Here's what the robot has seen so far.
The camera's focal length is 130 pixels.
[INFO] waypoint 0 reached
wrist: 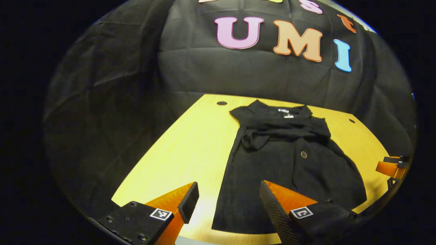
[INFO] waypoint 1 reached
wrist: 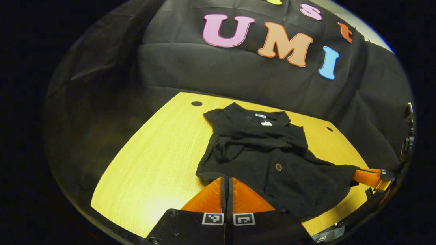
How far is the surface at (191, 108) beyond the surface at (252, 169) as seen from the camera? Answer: 25.5 cm.
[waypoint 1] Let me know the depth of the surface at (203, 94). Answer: 76.8 cm.
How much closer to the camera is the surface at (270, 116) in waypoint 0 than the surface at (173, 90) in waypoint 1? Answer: 33.7 cm.
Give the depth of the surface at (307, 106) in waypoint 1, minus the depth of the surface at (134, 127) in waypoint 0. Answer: 11.8 cm.
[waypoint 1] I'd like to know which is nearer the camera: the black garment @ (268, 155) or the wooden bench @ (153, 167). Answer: The wooden bench.
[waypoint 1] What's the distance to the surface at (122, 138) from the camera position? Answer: 58.7 cm.
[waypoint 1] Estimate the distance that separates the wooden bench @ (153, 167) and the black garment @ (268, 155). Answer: 28.5 cm.
